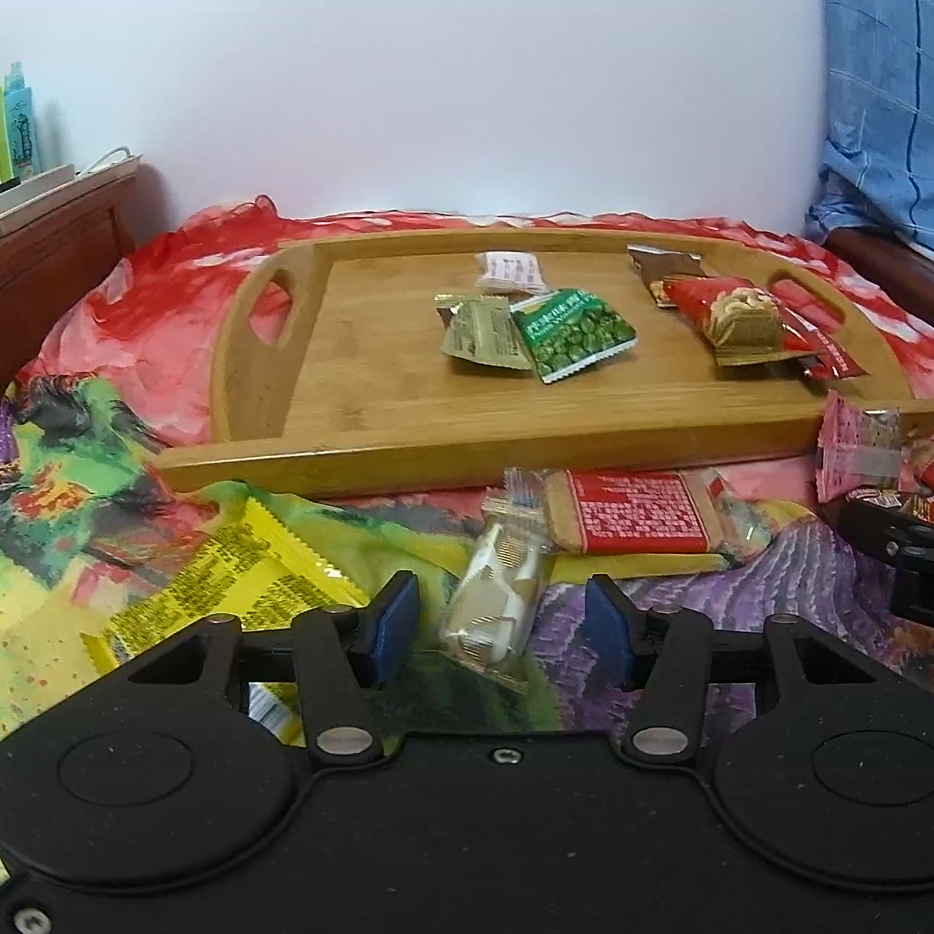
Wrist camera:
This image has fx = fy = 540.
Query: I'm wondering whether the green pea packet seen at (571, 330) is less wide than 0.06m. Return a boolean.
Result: true
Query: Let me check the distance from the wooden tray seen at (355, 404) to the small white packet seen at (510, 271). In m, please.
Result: ~0.135m
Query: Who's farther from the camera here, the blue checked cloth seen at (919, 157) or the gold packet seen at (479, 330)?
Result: the blue checked cloth
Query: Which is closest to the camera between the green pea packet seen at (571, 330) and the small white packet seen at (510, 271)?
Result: the green pea packet
